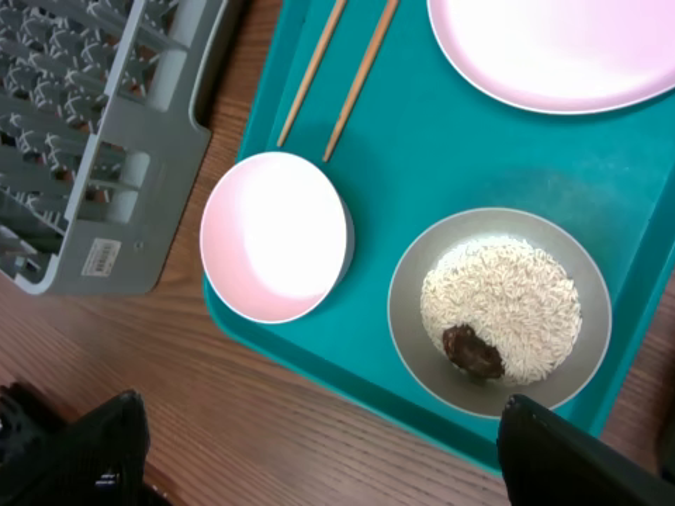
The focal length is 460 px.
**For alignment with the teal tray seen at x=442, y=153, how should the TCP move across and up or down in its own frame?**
right 0.082 m and up 0.002 m

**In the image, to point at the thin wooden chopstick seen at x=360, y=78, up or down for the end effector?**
up

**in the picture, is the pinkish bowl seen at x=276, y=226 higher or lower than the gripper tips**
higher

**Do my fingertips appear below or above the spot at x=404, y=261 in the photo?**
below

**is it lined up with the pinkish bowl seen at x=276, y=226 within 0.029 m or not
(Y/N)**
N

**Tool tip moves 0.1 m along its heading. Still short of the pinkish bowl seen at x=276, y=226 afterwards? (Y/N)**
Y

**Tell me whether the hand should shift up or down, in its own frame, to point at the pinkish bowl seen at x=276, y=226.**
down

